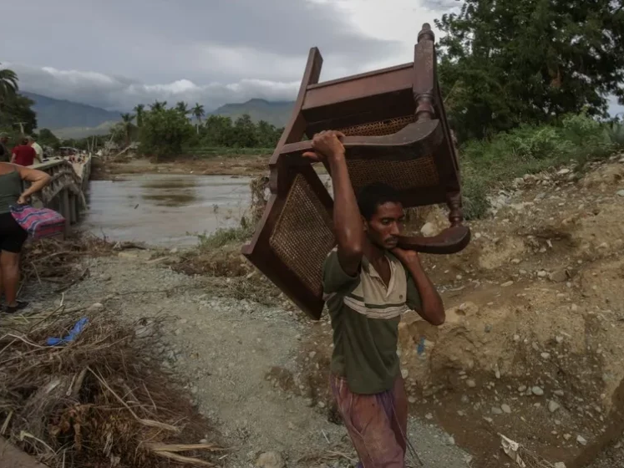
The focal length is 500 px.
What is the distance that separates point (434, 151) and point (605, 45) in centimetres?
1602

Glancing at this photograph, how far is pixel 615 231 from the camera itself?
13.1 ft

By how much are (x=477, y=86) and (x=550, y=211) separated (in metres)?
11.5

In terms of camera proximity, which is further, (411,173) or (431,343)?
(431,343)

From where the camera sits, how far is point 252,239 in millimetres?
1720

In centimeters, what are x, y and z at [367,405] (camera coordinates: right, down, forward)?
(20, 62, 181)

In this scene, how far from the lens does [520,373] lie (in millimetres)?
3212

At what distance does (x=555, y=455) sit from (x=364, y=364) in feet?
5.78

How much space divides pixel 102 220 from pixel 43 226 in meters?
10.2

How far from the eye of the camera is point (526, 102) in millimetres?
15546

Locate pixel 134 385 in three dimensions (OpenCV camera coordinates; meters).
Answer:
(-1.06, 0.91, 2.97)

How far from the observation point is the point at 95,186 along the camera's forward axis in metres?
25.6

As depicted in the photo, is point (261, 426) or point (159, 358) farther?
point (159, 358)

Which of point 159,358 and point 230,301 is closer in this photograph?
point 159,358

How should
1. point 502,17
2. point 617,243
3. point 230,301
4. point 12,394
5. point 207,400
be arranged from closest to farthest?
point 12,394 → point 207,400 → point 617,243 → point 230,301 → point 502,17

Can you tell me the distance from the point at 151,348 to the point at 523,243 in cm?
324

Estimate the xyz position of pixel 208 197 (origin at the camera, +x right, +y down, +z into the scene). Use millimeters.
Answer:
(-4265, -1497, 20448)

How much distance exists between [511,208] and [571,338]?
2.21m

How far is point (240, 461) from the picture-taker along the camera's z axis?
2.74 meters

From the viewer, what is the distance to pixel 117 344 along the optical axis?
308cm

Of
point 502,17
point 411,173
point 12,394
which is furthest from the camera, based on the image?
point 502,17

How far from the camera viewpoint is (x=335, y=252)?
5.50 feet

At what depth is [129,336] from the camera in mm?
3275
